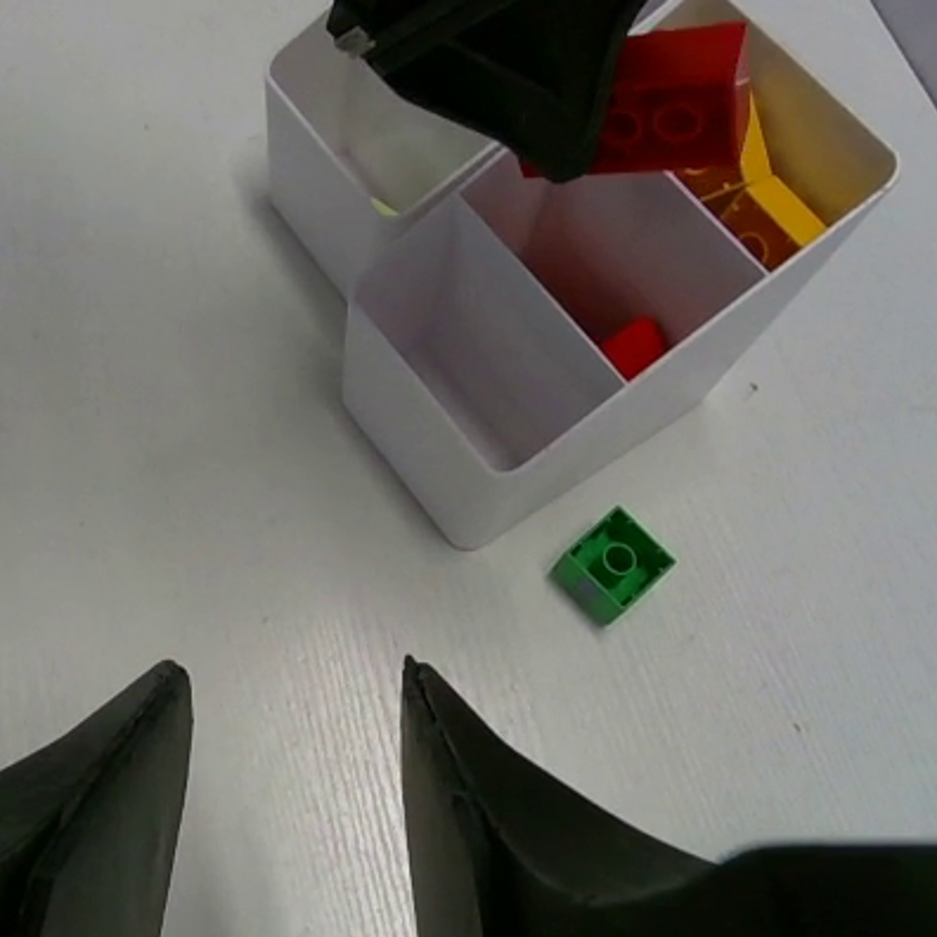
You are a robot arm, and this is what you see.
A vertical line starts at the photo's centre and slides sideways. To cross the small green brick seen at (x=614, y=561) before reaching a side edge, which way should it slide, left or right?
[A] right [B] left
A
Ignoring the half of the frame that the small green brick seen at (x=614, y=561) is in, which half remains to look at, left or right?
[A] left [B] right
A
